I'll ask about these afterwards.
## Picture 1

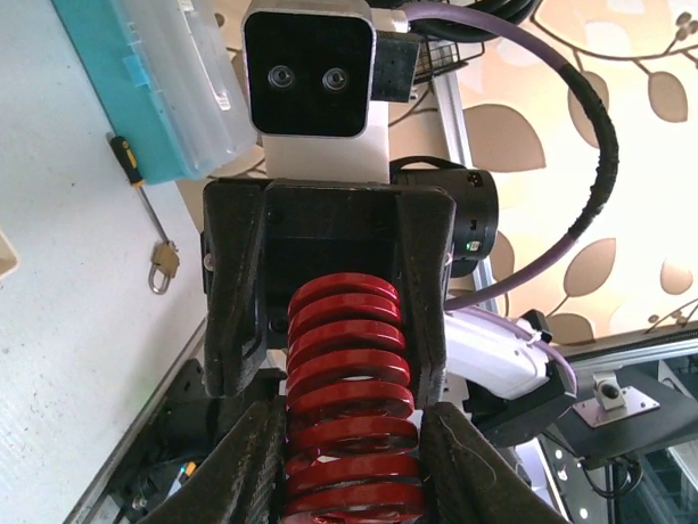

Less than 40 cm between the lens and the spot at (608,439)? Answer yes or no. no
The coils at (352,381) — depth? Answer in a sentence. The camera's distance to the coils at (352,381) comes out to 9.4 cm.
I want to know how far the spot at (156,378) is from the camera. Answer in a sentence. The distance from the camera to the spot at (156,378) is 51.5 cm.
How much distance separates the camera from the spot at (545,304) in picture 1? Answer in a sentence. Seen from the camera, the spot at (545,304) in picture 1 lies at a depth of 74.2 cm.
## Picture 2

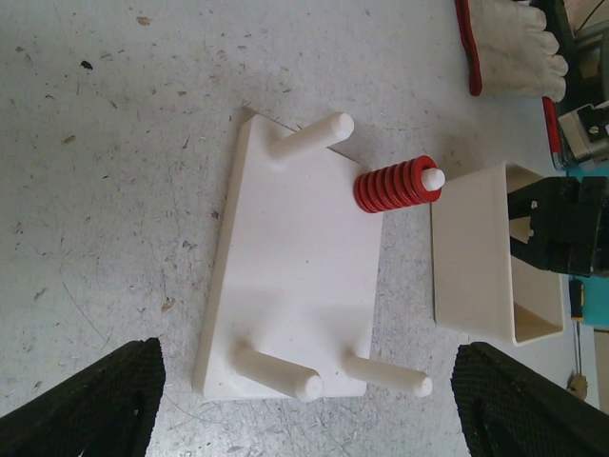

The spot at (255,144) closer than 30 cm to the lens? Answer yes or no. yes
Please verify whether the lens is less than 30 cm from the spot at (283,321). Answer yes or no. yes
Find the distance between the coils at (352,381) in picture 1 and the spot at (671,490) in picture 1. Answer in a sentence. The 3D distance between the coils at (352,381) in picture 1 and the spot at (671,490) in picture 1 comes to 352.9 cm.
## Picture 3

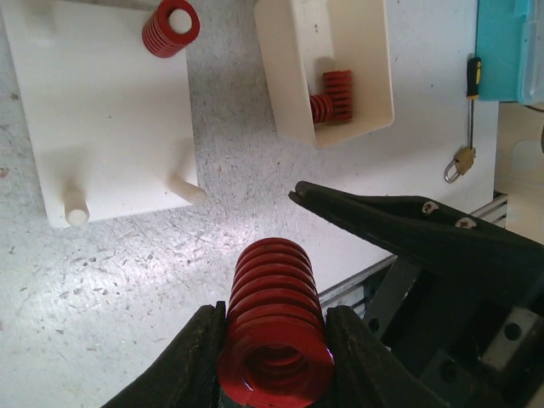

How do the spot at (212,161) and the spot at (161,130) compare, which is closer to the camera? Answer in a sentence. Between the spot at (212,161) and the spot at (161,130), the lens is nearest to the spot at (161,130).
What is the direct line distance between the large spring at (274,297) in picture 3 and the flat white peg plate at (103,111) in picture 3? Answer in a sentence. The actual distance between the large spring at (274,297) in picture 3 and the flat white peg plate at (103,111) in picture 3 is close to 23.3 cm.
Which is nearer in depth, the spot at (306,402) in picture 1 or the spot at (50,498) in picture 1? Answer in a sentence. Of the two, the spot at (306,402) in picture 1 and the spot at (50,498) in picture 1, the one nearest the camera is the spot at (306,402) in picture 1.
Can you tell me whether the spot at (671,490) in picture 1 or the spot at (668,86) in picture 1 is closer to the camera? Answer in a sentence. Comparing the spot at (671,490) in picture 1 with the spot at (668,86) in picture 1, the nearer to the camera is the spot at (668,86) in picture 1.
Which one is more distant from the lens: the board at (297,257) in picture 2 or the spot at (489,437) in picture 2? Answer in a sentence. Of the two, the board at (297,257) in picture 2 and the spot at (489,437) in picture 2, the farther is the board at (297,257) in picture 2.
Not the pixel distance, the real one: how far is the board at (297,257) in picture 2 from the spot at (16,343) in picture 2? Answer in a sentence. The distance separating the board at (297,257) in picture 2 and the spot at (16,343) in picture 2 is roughly 14.0 cm.
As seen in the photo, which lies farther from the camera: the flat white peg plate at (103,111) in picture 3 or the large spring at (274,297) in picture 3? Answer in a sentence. Checking the flat white peg plate at (103,111) in picture 3 against the large spring at (274,297) in picture 3, the farther from the camera turns out to be the flat white peg plate.
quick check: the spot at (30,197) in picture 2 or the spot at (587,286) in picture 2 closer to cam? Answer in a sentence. In the comparison between the spot at (30,197) in picture 2 and the spot at (587,286) in picture 2, the closer to the camera is the spot at (30,197) in picture 2.
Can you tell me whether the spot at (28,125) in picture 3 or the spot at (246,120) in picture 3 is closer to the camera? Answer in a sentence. When the spot at (28,125) in picture 3 and the spot at (246,120) in picture 3 are compared by distance to the camera, the closer is the spot at (28,125) in picture 3.
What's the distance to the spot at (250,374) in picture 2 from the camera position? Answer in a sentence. The z-distance from the camera to the spot at (250,374) in picture 2 is 18.1 cm.
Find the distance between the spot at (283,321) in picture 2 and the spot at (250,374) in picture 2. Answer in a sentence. Taking depth into account, the spot at (283,321) in picture 2 and the spot at (250,374) in picture 2 are 4.2 cm apart.
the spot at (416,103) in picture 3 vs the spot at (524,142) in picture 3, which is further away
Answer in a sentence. Measured from the camera, the farther of the spot at (416,103) in picture 3 and the spot at (524,142) in picture 3 is the spot at (524,142) in picture 3.
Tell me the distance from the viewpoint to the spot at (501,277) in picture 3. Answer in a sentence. Relative to the camera, the spot at (501,277) in picture 3 sits at a depth of 10.1 cm.
